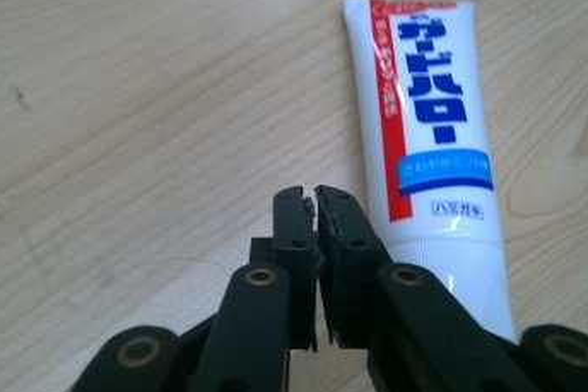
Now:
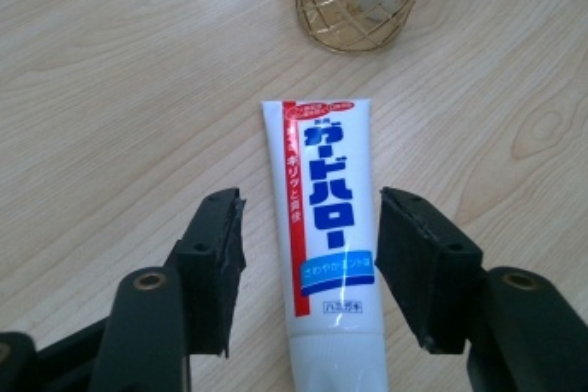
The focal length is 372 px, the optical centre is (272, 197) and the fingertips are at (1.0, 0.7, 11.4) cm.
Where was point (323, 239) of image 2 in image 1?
[428, 134]
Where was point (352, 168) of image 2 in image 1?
[460, 64]
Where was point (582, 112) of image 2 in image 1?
out of view
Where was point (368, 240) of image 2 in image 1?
[484, 141]
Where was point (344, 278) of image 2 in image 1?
[458, 177]
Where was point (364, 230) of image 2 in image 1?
[480, 129]
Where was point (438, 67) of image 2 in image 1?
out of view
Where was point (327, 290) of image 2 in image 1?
[435, 189]
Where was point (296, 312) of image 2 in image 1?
[392, 215]
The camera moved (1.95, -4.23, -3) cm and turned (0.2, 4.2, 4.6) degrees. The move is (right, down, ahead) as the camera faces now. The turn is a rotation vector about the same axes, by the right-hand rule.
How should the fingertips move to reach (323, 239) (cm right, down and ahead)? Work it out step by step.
Match in image 1: (428, 134)
Lens distortion: small
With the camera's turn undone = (428, 134) rotated by (-0.2, -4.2, -4.6) degrees = (391, 126)
Shift in y = 126 - 239 = -113 px
Pixels from centre = 126 - 197 = -71 px
Depth = (focal length * move down - pixels from centre * move ahead) / shift = (372 * (-4.23) - (-71) * (-3)) / (-113) = (-1573.56 - 213) / (-113) = -1786.56 / (-113) = 15.8 cm
Right of the camera = (x - centre x) * depth / focal length = (323 - 272) * 15.8 / 372 = 2.2 cm
Down from the camera = (y - centre y) * depth / focal length = (239 - 197) * 15.8 / 372 = 1.8 cm
From the fingertips = (right, down, depth) - fingertips = (2.2, 1.8, 15.8) - (1.0, 0.7, 11.4) = (1.2, 1.1, 4.4) cm
Between the fingers? no
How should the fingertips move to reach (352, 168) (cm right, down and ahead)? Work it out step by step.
Match in image 1: (460, 64)
Lens distortion: small
With the camera's turn undone = (460, 64) rotated by (-0.2, -4.2, -4.6) degrees = (416, 57)
Shift in y = 57 - 168 = -111 px
Pixels from centre = 57 - 197 = -140 px
Depth = (focal length * move down - pixels from centre * move ahead) / shift = (372 * (-4.23) - (-140) * (-3)) / (-111) = (-1573.56 - 420) / (-111) = -1993.56 / (-111) = 18.0 cm
Right of the camera = (x - centre x) * depth / focal length = (352 - 272) * 18.0 / 372 = 3.9 cm
Down from the camera = (y - centre y) * depth / focal length = (168 - 197) * 18.0 / 372 = -1.4 cm
From the fingertips = (right, down, depth) - fingertips = (3.9, -1.4, 18.0) - (1.0, 0.7, 11.4) = (2.9, -2.1, 6.6) cm
Between the fingers? no
